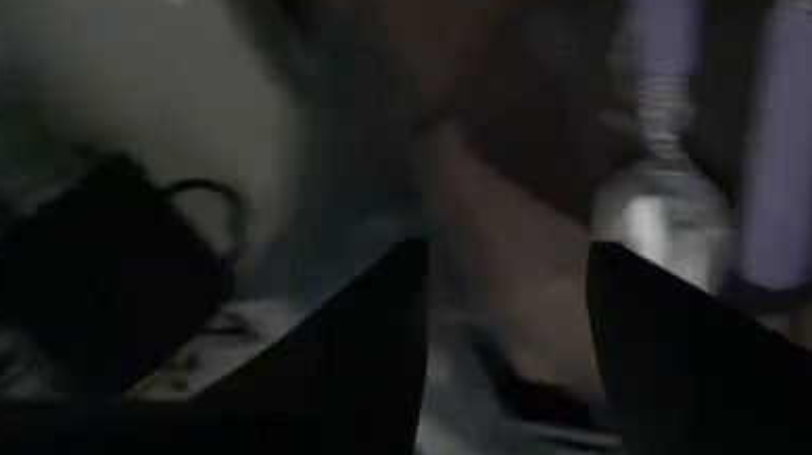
(1) How far apart are the fingertips and the lavender handle seen at [785, 170]? No need to be exact. Tell me briefly.
Solution: About 9 cm straight-line.
